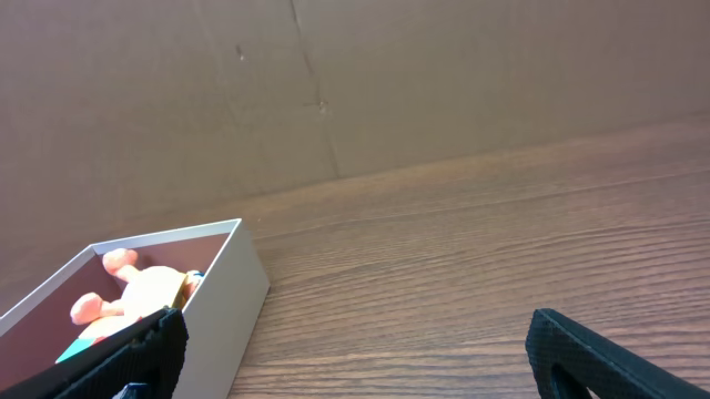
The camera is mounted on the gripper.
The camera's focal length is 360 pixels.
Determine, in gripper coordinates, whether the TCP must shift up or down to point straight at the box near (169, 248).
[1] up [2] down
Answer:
2
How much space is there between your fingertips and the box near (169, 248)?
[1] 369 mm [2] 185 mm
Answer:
1
